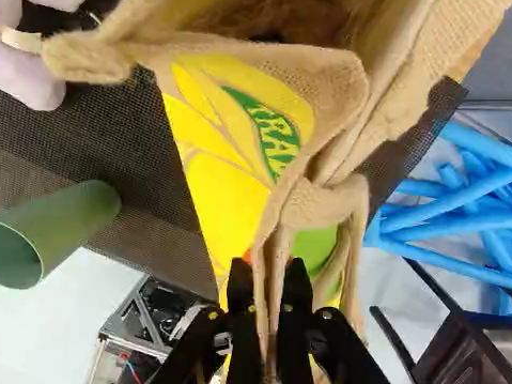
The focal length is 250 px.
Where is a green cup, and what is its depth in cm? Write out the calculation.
Pixel: (17, 246)
Endpoints: (34, 200), (59, 264)
Apparent size = √((59 - 34)² + (264 - 200)²) = 69 px
Actual size ≈ 8.1 cm
Depth = focal length · actual size / apparent size = 250 · 8.1 / 69 = 29.3 cm
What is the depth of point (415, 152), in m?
0.377
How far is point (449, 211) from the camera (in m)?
0.995
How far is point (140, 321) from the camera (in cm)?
71.7
